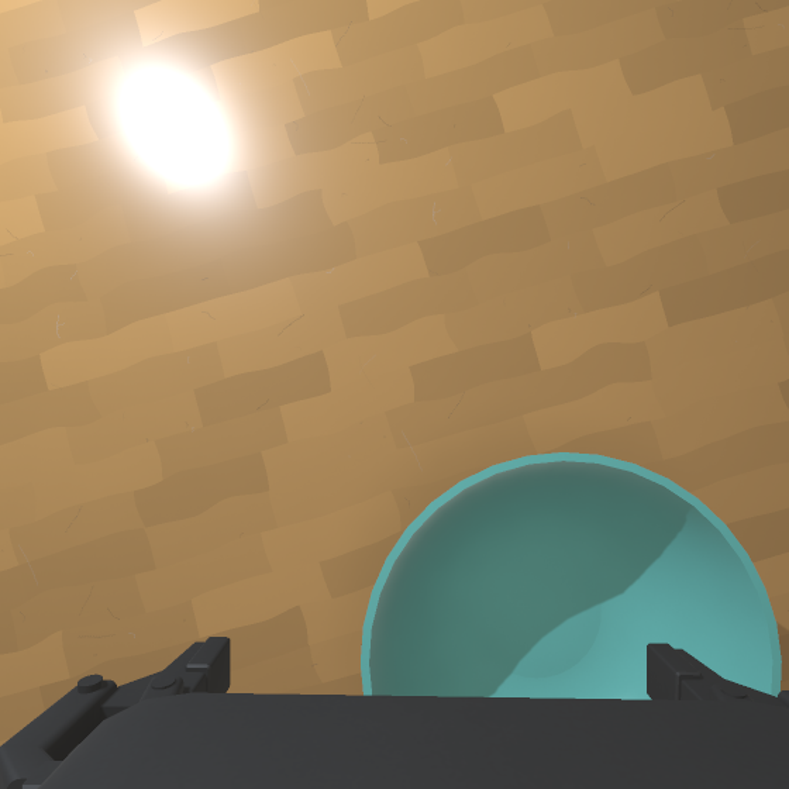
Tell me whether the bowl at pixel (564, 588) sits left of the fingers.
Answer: no
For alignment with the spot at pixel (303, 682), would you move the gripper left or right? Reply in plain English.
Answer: The spot at pixel (303, 682)? left.
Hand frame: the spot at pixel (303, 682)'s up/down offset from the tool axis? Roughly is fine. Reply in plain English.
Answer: 6 cm down in the wrist view.
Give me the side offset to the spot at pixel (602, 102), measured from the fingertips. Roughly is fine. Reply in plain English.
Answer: Looks like 8 cm to the right.
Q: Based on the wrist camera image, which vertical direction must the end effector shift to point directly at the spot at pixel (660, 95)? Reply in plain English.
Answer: Nudge it up.
